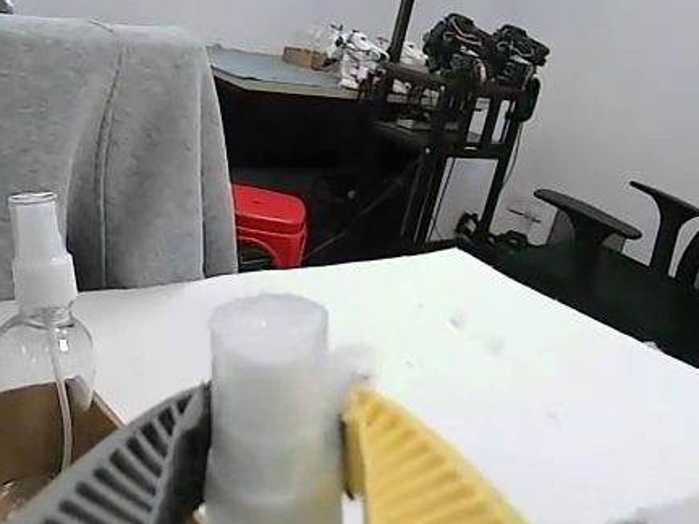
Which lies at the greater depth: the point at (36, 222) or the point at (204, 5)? The point at (204, 5)
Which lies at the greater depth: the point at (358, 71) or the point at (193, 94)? The point at (358, 71)
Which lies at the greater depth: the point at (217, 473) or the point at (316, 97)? The point at (316, 97)
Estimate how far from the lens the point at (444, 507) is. About 0.093 m
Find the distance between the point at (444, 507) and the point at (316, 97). About 2.161 m
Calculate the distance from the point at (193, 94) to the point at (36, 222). About 0.304 m
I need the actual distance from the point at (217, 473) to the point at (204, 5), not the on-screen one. About 2.561 m
